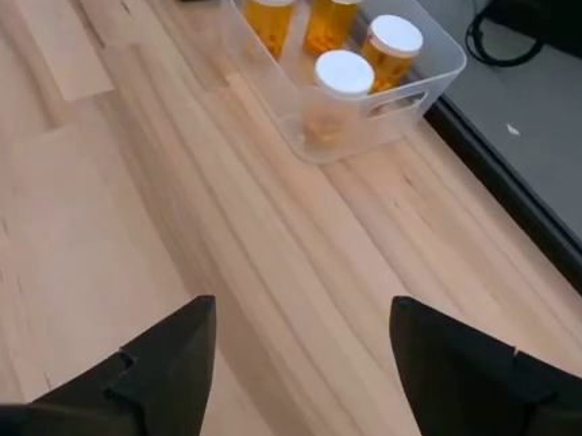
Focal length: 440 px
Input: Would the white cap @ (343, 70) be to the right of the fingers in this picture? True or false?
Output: True.
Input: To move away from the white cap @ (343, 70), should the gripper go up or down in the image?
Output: Down.
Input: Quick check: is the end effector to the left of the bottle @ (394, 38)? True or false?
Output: True.
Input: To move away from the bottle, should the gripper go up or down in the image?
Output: Down.
